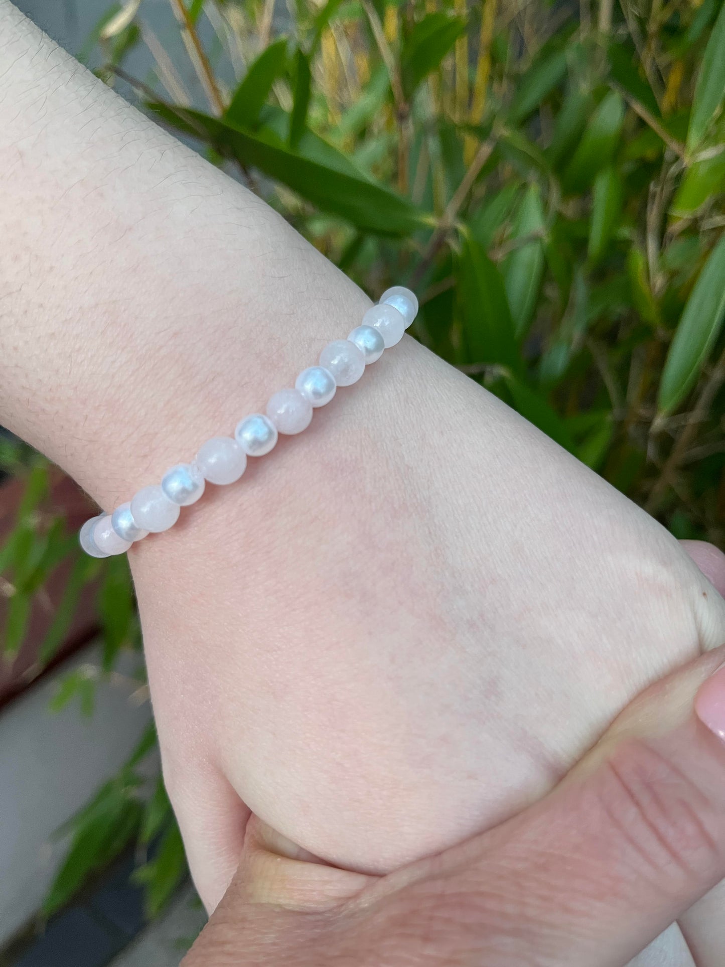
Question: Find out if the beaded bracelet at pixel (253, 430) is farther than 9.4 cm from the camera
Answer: Yes

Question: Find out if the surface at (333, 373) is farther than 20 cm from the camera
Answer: No

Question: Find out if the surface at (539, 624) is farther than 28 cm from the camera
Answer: No

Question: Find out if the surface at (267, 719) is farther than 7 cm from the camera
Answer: Yes

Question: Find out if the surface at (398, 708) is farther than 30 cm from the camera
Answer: No

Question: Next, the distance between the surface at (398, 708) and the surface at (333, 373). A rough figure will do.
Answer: 6 cm

